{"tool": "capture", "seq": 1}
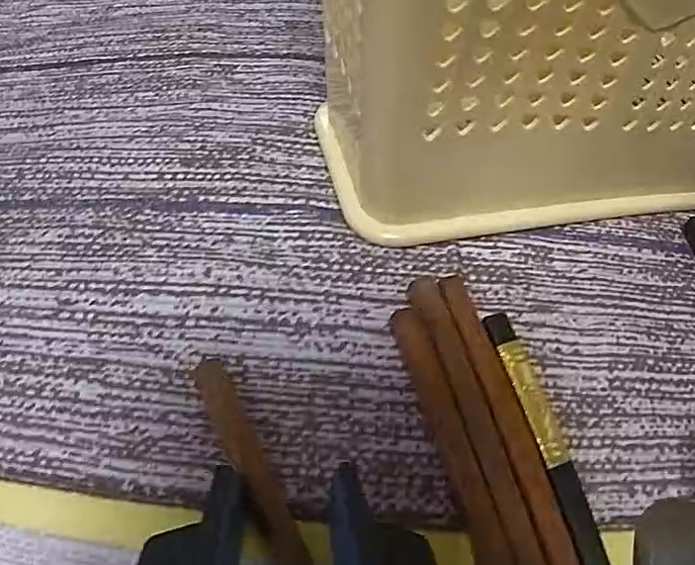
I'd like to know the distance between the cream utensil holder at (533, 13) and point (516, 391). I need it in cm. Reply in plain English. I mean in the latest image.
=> A straight line from the cream utensil holder at (533, 13) to point (516, 391) would be 8.4 centimetres long.
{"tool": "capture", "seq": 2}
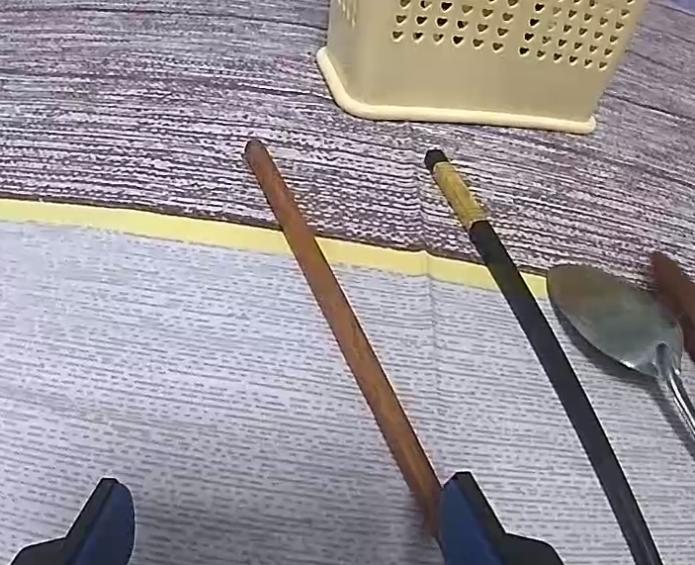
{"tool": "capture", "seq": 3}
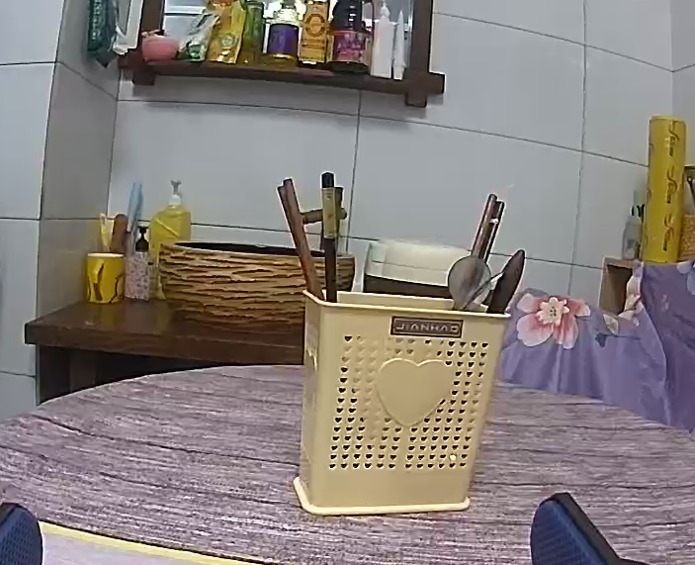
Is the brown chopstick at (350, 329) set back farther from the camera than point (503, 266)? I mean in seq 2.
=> no
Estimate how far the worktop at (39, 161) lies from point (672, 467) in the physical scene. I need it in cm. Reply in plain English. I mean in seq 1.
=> A straight line from point (672, 467) to the worktop at (39, 161) would be 20.6 centimetres long.
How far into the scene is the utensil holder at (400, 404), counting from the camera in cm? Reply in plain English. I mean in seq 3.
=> The utensil holder at (400, 404) lies at roughly 41.7 centimetres from the camera.
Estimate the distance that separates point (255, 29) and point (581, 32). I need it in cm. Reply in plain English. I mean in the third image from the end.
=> The segment joining point (255, 29) and point (581, 32) has a length of 14.5 centimetres.
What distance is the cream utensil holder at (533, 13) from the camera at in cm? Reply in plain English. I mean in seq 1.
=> Along the camera's viewing axis, the cream utensil holder at (533, 13) is 11.2 centimetres out.
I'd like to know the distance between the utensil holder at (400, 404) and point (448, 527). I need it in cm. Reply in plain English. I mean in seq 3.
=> The distance separating the utensil holder at (400, 404) and point (448, 527) is roughly 9.9 centimetres.
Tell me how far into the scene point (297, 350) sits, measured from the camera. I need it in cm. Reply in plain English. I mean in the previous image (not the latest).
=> Seen from the camera, point (297, 350) lies at a depth of 16.1 centimetres.
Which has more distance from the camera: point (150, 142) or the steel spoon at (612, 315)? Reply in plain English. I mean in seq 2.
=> Looking at the steel spoon at (612, 315) and point (150, 142), the one further back is point (150, 142).
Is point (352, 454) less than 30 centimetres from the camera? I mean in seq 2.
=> yes
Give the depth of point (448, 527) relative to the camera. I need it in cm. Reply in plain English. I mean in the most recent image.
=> Point (448, 527) appears at a camera distance of 41.1 centimetres.
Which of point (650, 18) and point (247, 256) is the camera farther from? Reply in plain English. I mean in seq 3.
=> Seen from the camera, of point (650, 18) and point (247, 256) the further one is point (650, 18).
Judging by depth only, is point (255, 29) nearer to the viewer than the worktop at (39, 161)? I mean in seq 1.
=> no
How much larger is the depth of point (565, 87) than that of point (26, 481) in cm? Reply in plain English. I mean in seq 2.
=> Relative to the camera, point (565, 87) is deeper than point (26, 481) by 13.6 centimetres.
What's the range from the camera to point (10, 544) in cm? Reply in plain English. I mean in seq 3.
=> The distance from the camera to point (10, 544) comes out to 8.6 centimetres.
